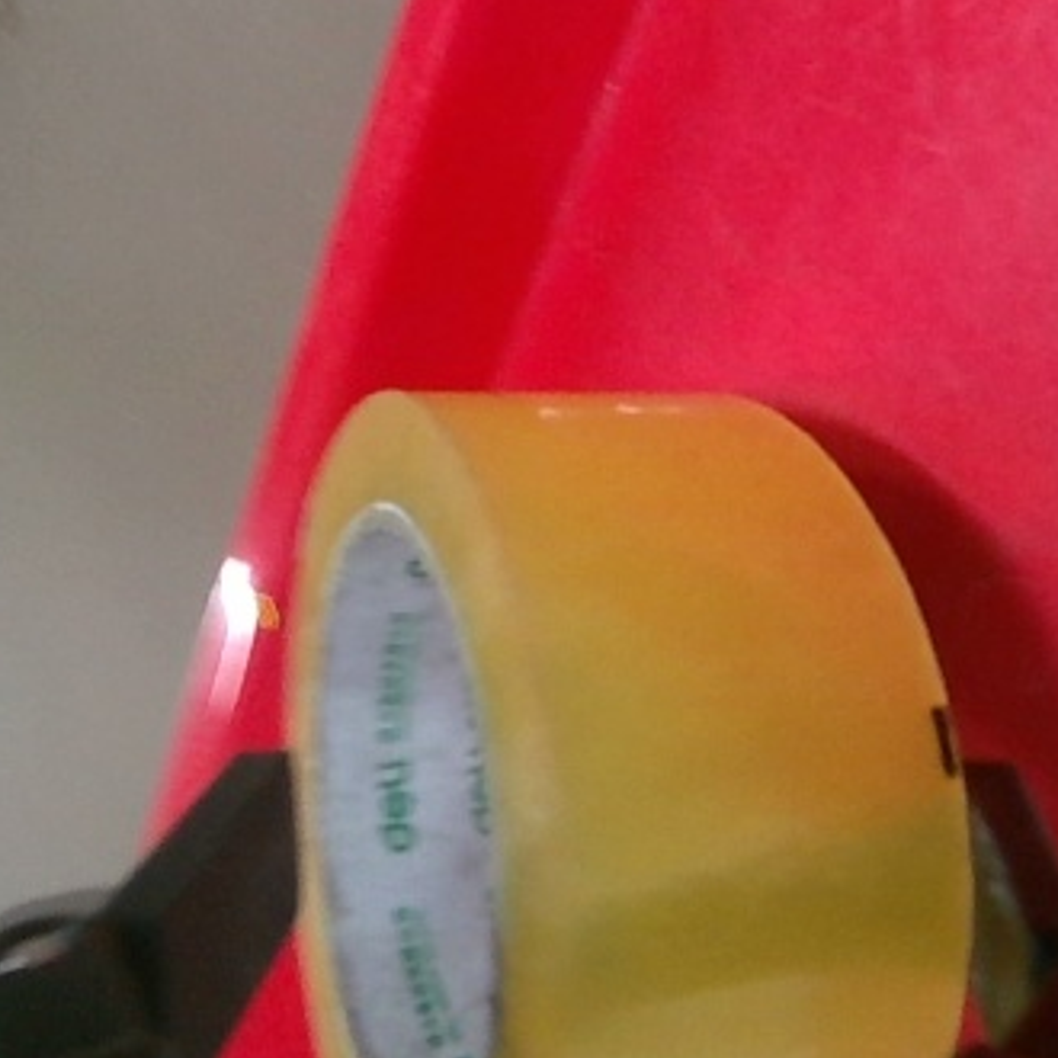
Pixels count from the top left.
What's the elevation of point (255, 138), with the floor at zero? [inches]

About 0.0 in.

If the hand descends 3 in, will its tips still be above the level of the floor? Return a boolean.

False.

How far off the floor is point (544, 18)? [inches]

About 0.7 in.

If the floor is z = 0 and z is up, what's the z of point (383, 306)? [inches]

About 1.0 in.

